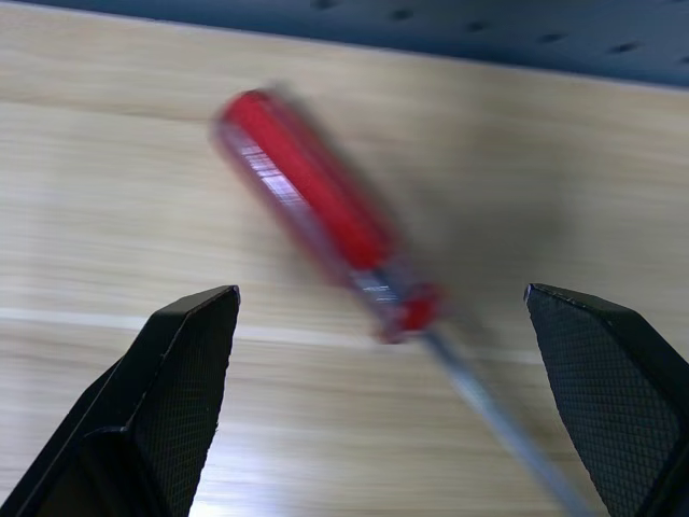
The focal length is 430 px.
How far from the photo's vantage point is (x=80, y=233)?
0.138 meters

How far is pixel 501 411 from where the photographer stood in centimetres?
13.7

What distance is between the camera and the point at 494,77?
15.3 cm

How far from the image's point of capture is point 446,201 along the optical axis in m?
0.146

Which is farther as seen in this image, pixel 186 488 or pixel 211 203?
pixel 211 203

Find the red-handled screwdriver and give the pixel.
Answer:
(322, 217)

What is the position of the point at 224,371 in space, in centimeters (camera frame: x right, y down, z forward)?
(-2.6, 2.4, 9.4)

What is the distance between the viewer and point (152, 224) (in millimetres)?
140

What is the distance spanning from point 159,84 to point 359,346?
4.41 inches

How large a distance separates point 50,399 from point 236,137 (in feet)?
0.336

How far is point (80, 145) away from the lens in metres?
0.141

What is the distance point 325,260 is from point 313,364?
0.035 metres

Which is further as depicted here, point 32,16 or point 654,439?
point 32,16

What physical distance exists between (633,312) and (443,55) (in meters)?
0.119

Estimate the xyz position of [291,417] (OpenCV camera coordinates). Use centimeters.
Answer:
(-1.7, 5.1, 13.9)

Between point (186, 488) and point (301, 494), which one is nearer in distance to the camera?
point (186, 488)

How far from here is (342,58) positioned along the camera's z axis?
0.493 feet

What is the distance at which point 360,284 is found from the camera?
132mm
